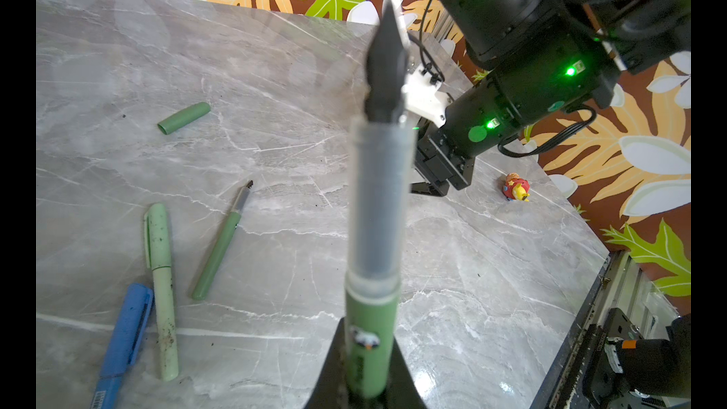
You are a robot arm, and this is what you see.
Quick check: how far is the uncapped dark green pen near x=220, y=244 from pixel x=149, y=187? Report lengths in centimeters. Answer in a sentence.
Going straight from the uncapped dark green pen near x=220, y=244 to pixel x=149, y=187 covers 9.1 centimeters.

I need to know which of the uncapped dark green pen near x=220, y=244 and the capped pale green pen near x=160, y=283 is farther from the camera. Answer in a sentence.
Between the uncapped dark green pen near x=220, y=244 and the capped pale green pen near x=160, y=283, the one lying at greater depth is the uncapped dark green pen.

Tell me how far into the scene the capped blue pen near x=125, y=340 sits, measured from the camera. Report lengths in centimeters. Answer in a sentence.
The depth at the capped blue pen near x=125, y=340 is 16.8 centimeters.

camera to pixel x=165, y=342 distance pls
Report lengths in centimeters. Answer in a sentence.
Pixel x=165, y=342 sits 17.6 centimeters from the camera.

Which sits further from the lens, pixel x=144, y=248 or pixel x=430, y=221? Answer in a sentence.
Of the two, pixel x=430, y=221 and pixel x=144, y=248, the farther is pixel x=430, y=221.

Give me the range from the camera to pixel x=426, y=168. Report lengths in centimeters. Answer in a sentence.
Pixel x=426, y=168 has a depth from the camera of 23.7 centimeters.

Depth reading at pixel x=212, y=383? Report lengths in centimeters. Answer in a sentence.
Pixel x=212, y=383 is at a depth of 18.2 centimeters.

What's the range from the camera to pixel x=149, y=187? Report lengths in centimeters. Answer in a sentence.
Along the camera's viewing axis, pixel x=149, y=187 is 22.7 centimeters out.

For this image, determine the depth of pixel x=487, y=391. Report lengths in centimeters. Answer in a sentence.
The range from the camera to pixel x=487, y=391 is 26.2 centimeters.

